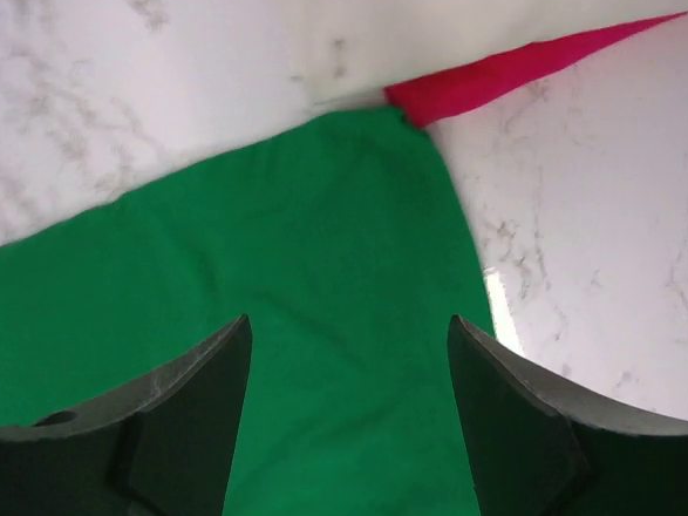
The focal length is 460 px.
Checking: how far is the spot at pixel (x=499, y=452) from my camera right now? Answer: 9.8 centimetres.
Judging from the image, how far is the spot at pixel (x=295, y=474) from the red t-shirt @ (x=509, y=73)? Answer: 25.6 centimetres.
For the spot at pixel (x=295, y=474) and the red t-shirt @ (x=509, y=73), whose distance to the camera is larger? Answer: The spot at pixel (x=295, y=474).
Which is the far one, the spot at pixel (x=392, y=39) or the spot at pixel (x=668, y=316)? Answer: The spot at pixel (x=668, y=316).
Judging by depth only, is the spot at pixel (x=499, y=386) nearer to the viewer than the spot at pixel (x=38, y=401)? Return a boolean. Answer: True
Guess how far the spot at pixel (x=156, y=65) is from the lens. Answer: 27.6 centimetres.
